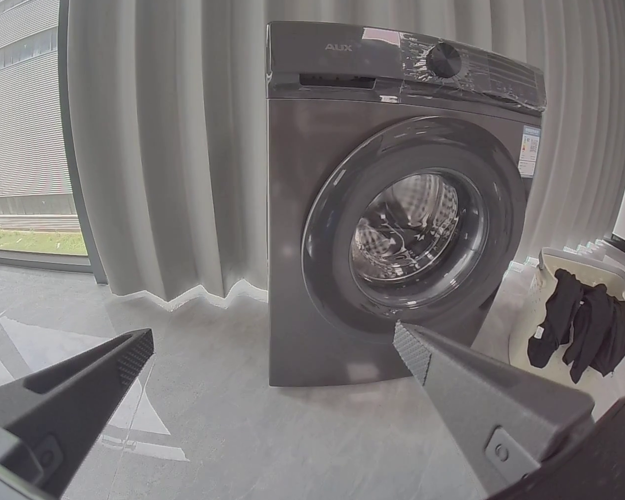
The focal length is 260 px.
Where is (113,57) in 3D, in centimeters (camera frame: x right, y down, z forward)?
(-60.7, -58.3, 50.4)

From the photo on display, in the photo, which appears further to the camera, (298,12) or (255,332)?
(255,332)

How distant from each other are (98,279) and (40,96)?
0.900m

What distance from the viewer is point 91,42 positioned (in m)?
0.446

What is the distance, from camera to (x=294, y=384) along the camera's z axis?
2.242 feet

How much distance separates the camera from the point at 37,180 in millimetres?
809

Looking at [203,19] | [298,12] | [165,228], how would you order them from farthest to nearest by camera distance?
[165,228] > [298,12] > [203,19]

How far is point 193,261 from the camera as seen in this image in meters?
0.933

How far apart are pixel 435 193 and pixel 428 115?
188mm

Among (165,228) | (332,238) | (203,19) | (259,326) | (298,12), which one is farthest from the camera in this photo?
(259,326)

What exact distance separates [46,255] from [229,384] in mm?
1289

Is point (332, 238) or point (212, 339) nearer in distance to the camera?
point (332, 238)

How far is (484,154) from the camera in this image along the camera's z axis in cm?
40.5

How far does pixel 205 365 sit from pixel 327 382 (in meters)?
0.360

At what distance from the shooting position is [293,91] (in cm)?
34.2

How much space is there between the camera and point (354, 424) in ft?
2.042

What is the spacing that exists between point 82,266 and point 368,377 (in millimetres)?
1331

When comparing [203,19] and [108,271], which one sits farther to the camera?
[108,271]

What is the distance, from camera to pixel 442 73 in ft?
1.135

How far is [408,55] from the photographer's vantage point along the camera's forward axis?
33.5 centimetres

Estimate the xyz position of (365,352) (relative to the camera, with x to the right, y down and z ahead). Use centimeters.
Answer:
(13.4, 25.7, 64.2)

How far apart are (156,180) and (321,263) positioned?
0.618 m

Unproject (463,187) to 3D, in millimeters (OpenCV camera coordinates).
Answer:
(301, -111, 471)
